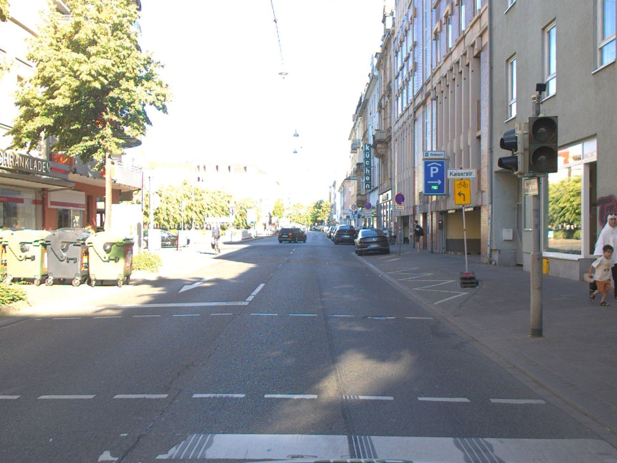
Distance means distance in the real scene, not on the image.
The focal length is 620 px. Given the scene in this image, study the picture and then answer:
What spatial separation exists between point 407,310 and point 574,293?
3.56 meters

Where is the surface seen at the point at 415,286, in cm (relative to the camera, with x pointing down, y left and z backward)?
(141, -286, -1659)

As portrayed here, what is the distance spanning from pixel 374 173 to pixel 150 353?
6074cm

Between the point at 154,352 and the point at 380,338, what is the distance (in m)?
3.07

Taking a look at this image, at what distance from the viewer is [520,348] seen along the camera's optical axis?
7.96m

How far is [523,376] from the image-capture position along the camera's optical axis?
6.68m

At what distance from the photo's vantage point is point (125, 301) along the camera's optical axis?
1382cm

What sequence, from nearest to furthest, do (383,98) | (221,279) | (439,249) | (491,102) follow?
(221,279), (491,102), (439,249), (383,98)

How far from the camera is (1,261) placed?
17.0 metres

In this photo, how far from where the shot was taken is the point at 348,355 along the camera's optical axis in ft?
25.2

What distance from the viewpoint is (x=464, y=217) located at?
110ft

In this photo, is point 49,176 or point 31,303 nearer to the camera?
point 31,303

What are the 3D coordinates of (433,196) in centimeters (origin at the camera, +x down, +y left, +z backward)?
(-181, -684, -3387)

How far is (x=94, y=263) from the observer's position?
55.4ft

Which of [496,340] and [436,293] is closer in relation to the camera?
[496,340]

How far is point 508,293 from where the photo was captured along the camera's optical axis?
13272mm

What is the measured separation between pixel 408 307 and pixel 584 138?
252 inches

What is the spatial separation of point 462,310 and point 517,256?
11.2 m

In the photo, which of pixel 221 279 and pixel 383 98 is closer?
pixel 221 279

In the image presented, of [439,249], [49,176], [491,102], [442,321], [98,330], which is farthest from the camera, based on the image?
[439,249]

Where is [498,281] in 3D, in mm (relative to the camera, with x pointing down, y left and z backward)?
(1181, -4763, -15413)

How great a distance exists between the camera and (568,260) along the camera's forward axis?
1568 centimetres

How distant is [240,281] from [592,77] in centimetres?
1058
